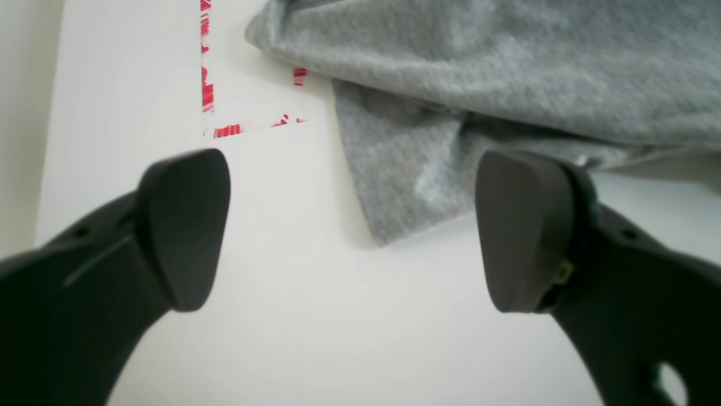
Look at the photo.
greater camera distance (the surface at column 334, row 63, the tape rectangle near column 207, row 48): the tape rectangle near column 207, row 48
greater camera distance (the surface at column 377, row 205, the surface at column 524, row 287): the surface at column 377, row 205
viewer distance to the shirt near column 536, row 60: 222 millimeters
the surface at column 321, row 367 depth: 218 millimeters
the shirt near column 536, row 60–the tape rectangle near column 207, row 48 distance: 243 millimeters
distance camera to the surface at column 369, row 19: 239 millimeters
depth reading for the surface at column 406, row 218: 217 millimeters
